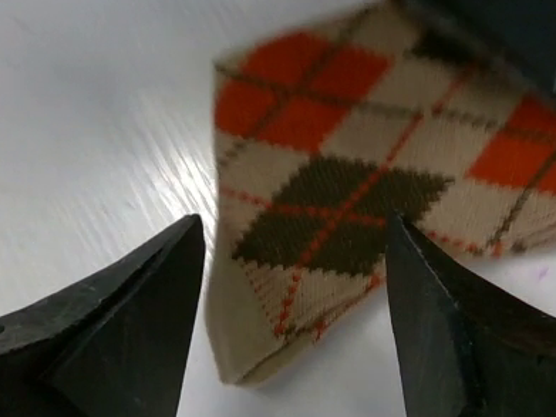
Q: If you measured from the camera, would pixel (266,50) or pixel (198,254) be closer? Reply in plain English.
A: Pretty sure it's pixel (198,254).
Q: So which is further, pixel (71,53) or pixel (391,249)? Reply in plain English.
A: Pixel (71,53) is the farther one.
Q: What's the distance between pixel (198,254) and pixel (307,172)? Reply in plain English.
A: Around 0.043 metres.
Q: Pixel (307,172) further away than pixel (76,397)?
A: Yep.
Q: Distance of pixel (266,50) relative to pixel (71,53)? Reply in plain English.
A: Roughly 0.072 metres in a straight line.
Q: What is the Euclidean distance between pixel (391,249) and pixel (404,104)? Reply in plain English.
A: Just about 0.047 metres.
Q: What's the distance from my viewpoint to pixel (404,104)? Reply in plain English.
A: It's 0.158 metres away.
